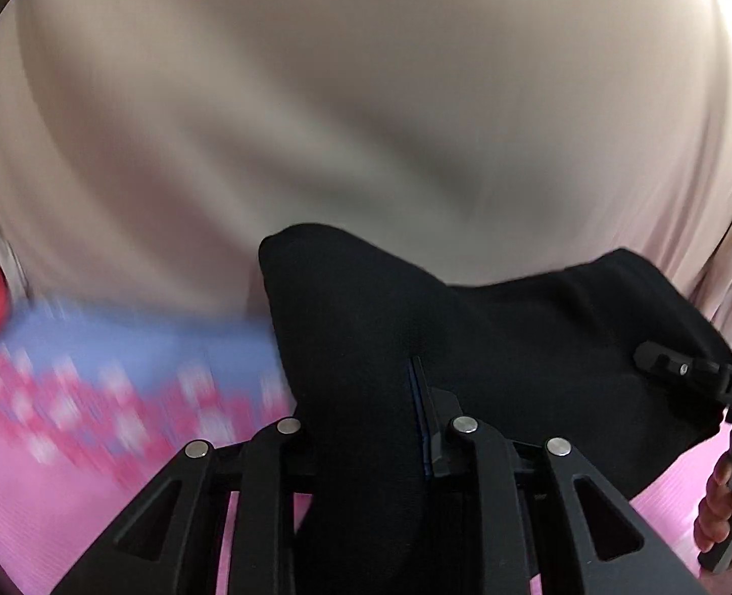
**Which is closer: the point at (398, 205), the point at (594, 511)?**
The point at (594, 511) is nearer.

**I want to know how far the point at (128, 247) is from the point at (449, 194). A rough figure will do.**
approx 280mm

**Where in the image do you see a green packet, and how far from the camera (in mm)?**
I don't see any green packet in this image.

